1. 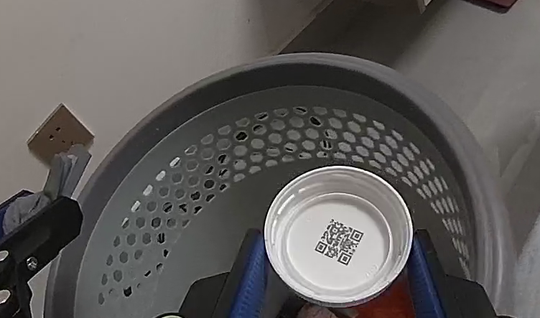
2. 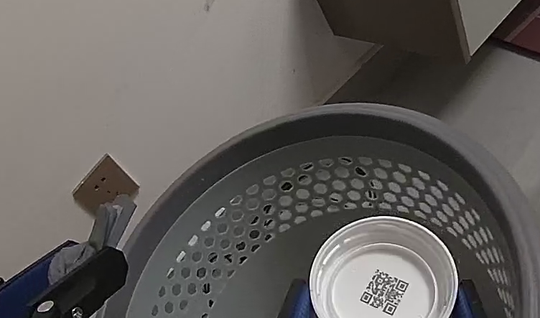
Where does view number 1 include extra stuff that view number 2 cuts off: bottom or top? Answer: bottom
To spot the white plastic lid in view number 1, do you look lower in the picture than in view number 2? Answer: no
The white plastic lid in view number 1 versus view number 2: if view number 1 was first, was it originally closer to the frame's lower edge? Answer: no
